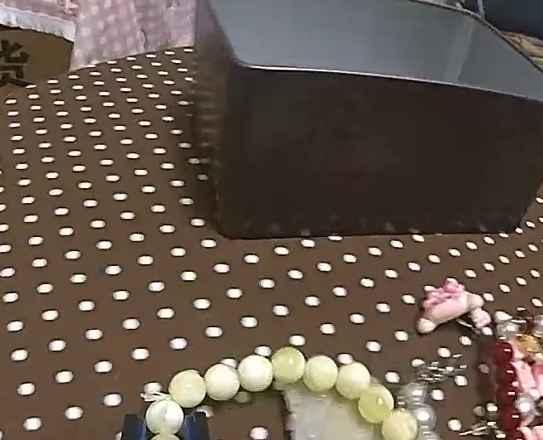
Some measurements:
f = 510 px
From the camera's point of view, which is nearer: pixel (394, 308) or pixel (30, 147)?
pixel (394, 308)
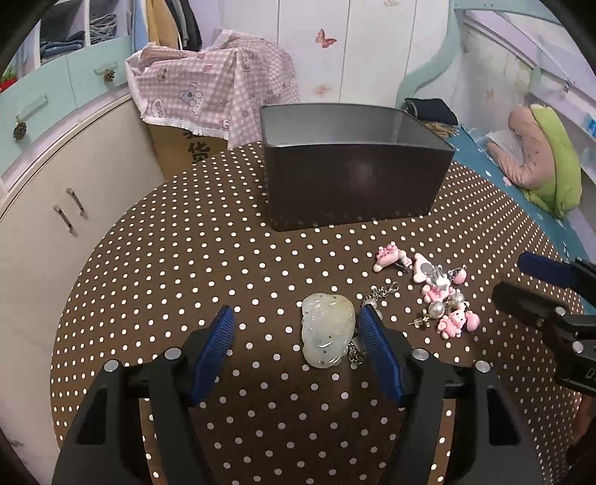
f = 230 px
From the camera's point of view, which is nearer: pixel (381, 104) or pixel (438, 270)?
pixel (438, 270)
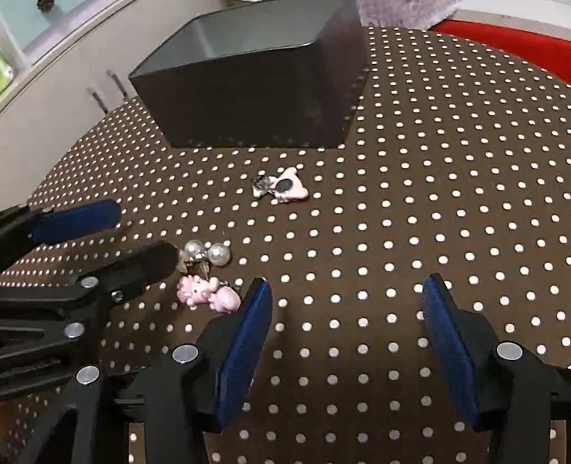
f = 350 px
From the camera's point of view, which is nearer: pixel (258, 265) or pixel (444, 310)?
pixel (444, 310)
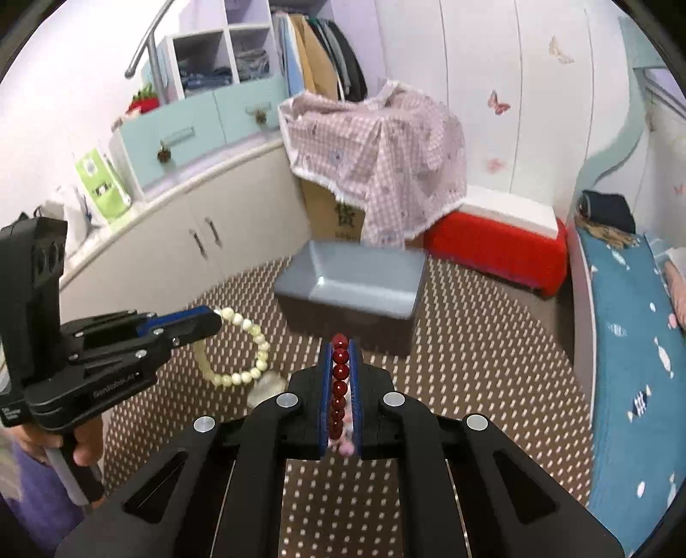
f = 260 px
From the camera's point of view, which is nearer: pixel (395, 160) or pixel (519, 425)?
pixel (519, 425)
